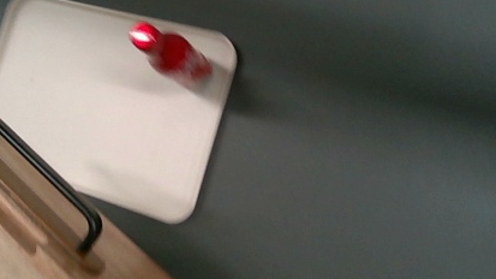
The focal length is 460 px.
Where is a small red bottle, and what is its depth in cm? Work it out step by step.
Location: (173, 55)
Endpoints: (155, 68), (183, 38)
Apparent size = sqrt((183 - 155)**2 + (68 - 38)**2) = 41 px
Physical size ~ 5.0 cm
Depth = focal length * physical size / apparent size = 460 * 5.0 / 41 = 56.1 cm
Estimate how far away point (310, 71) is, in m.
0.627
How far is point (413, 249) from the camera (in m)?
0.580
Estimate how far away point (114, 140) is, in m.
0.676
